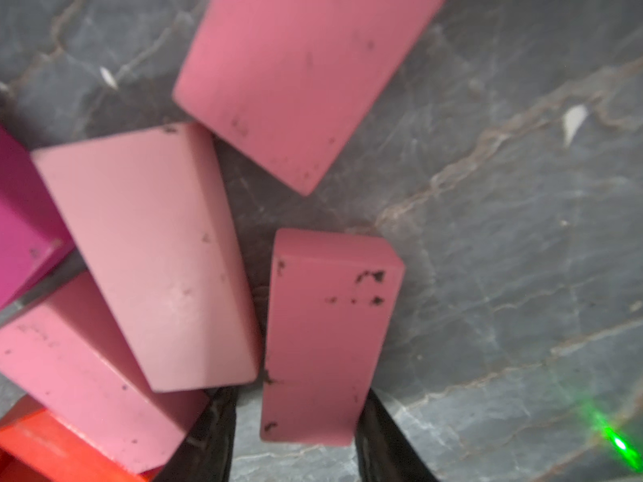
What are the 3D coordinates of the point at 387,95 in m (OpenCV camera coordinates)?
(0.013, -0.028, 0.058)

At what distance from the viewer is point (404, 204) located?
0.068m

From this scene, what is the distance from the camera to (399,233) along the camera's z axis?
0.233 ft

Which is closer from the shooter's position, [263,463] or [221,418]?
[221,418]

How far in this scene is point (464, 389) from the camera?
0.319 ft

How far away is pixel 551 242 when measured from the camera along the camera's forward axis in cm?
7.6

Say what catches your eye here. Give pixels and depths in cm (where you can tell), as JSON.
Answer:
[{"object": "dusty-pink flat rectangular block", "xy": [328, 334]}, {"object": "grey tabletop", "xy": [512, 250], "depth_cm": 7.6}]

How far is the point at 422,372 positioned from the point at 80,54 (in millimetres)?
119

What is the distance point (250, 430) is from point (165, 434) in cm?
3.4

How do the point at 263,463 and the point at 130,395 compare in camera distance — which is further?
the point at 263,463

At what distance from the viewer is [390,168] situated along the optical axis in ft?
0.210

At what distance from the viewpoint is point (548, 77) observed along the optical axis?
0.195ft

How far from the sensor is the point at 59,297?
5.9 cm

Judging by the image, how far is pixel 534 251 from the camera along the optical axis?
0.077 metres

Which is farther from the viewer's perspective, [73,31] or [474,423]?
[474,423]

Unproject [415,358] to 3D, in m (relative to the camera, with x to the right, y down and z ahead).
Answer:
(0.030, 0.035, 0.090)

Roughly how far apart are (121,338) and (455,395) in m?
0.108

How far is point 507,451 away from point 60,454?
161 millimetres
